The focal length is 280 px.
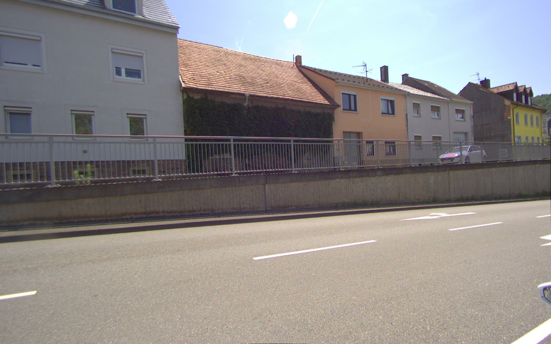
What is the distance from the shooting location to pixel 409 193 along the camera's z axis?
14633mm

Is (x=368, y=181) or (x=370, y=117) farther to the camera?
(x=370, y=117)

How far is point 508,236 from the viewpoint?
6.93 m

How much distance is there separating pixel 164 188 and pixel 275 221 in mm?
3501

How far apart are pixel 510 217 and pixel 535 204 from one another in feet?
22.0

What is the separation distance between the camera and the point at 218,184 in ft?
30.7

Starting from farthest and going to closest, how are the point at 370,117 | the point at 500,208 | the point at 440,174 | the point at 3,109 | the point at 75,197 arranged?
the point at 370,117 > the point at 440,174 > the point at 500,208 > the point at 3,109 > the point at 75,197

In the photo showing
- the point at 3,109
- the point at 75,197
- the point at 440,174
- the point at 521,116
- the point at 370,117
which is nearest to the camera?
the point at 75,197

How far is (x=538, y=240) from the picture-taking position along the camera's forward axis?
656cm

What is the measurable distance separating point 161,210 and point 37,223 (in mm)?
2906

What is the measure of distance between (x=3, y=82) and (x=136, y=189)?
8.60m

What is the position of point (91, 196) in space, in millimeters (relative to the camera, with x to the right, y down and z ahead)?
(-5037, 574, 7658)

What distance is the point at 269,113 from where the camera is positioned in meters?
17.9

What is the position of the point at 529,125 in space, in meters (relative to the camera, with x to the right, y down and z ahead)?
(38.25, -7.02, 42.82)

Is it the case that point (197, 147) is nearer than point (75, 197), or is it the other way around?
point (75, 197)

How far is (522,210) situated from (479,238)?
8.02m

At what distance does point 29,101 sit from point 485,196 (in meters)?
24.7

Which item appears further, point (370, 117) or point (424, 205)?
point (370, 117)

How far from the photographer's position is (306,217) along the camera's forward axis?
379 inches

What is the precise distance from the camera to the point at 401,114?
84.2 ft

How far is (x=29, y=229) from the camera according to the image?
637cm

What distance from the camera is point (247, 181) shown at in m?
9.89

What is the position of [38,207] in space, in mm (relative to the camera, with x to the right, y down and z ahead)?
(-6016, 817, 7095)
